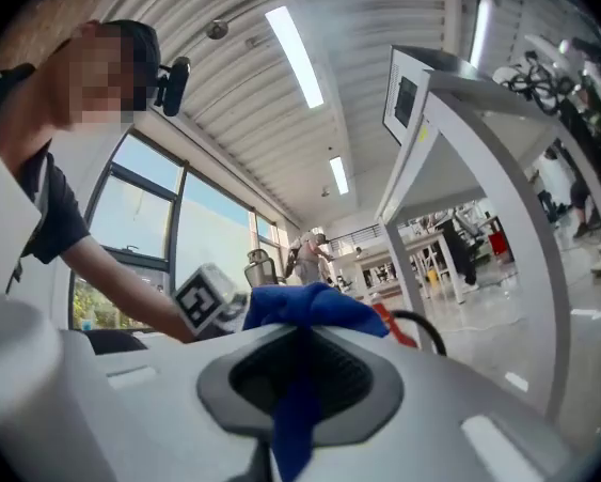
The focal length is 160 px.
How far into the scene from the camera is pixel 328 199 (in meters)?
4.38

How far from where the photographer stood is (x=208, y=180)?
242.0 cm

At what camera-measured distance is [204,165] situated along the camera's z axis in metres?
2.18

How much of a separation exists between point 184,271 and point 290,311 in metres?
2.09

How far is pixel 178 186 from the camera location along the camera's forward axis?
1.80 meters

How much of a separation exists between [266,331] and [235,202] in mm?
3305

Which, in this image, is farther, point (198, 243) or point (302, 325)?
point (198, 243)

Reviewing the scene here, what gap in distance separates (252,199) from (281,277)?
183.2 cm

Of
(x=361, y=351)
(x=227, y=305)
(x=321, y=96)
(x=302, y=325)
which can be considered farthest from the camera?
(x=321, y=96)

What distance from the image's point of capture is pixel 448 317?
949 mm

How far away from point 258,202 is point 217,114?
1.90 meters

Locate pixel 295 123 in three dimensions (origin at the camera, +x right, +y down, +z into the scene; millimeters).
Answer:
(-93, -1822, 2190)

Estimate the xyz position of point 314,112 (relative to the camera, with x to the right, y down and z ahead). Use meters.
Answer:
(0.196, -1.934, 2.062)

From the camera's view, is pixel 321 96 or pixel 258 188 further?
pixel 258 188

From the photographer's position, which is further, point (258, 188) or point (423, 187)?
point (258, 188)

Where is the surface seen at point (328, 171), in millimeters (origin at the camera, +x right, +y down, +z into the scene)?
(603, -1531, 3362)

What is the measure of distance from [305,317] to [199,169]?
2.92 m

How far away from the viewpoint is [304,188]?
376.6 centimetres

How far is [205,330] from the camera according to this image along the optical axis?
181 mm

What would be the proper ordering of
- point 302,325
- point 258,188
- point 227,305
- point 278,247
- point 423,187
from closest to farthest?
point 302,325 → point 227,305 → point 423,187 → point 258,188 → point 278,247

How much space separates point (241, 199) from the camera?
317.2cm

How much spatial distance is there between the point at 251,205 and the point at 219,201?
899mm

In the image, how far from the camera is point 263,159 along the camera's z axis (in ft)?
8.99
